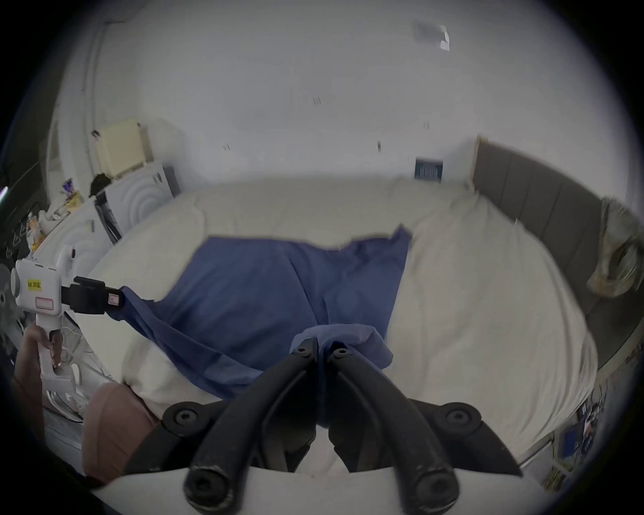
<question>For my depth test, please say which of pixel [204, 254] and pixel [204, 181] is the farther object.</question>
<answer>pixel [204, 181]</answer>
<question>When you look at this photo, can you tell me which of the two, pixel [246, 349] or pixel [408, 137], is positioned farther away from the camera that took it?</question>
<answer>My answer is pixel [408, 137].</answer>
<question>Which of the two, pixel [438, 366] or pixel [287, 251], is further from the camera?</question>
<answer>Pixel [287, 251] is further away.</answer>
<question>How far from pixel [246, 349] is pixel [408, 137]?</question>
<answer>My estimate is 118.1 centimeters.</answer>
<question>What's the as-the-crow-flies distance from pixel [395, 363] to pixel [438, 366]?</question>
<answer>approx 7.1 centimeters</answer>
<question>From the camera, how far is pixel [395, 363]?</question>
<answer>Estimated at 24.4 centimeters.</answer>
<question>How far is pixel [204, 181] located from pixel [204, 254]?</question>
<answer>Roughly 110.7 centimeters in a straight line.</answer>
